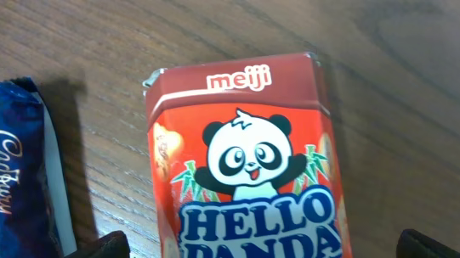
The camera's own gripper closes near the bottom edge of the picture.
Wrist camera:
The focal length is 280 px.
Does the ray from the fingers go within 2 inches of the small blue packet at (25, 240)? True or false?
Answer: False.
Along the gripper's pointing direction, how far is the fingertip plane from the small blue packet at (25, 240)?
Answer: 8 millimetres.
